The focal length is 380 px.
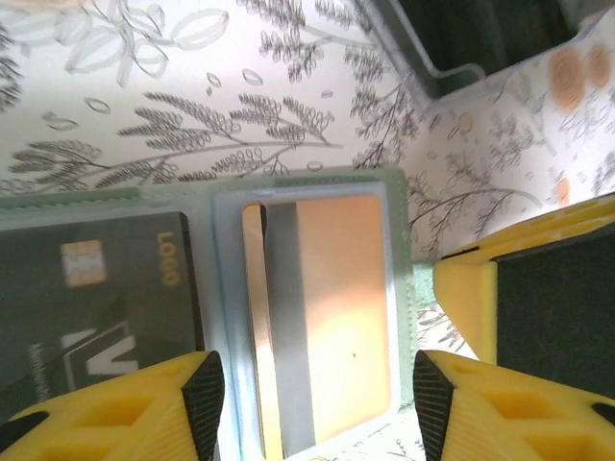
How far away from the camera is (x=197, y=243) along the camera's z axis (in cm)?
11.0

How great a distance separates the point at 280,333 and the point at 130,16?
0.105 m

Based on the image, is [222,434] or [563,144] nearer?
[222,434]

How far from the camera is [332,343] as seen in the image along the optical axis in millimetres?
133

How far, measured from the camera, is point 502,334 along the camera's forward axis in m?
0.112

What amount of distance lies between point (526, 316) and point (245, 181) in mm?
95

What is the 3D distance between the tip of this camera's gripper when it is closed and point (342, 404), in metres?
0.053

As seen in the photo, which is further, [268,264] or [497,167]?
[497,167]

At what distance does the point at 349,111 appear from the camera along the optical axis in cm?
14.4

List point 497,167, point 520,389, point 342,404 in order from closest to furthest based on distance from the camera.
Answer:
point 520,389
point 342,404
point 497,167

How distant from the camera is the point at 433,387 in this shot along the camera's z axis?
0.259 ft

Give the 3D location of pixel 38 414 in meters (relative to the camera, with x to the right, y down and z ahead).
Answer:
(-0.045, 0.031, 0.062)

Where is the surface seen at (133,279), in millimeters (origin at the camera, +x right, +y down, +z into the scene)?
(-48, 13, 101)

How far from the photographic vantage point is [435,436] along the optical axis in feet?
0.258

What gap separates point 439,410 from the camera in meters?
0.076

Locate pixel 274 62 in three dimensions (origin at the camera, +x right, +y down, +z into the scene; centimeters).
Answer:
(-1.3, -5.8, 12.8)

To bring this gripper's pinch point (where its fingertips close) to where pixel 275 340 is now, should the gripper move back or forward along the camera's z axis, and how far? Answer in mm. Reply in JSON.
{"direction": "forward", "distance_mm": 28}

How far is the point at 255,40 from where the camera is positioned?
0.124 metres

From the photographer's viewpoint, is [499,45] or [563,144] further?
[563,144]

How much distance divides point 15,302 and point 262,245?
6.4 cm

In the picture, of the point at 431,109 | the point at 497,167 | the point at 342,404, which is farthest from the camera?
the point at 497,167

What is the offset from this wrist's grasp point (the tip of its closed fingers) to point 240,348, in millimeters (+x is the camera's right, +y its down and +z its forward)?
(-24, 2, 23)

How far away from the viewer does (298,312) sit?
4.95 inches

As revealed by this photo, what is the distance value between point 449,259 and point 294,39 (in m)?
0.096

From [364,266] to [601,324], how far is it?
0.071 m

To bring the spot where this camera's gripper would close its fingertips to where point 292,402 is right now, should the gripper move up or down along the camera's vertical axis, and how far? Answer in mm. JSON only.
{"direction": "down", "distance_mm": 24}

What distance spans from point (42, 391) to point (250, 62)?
11.1cm
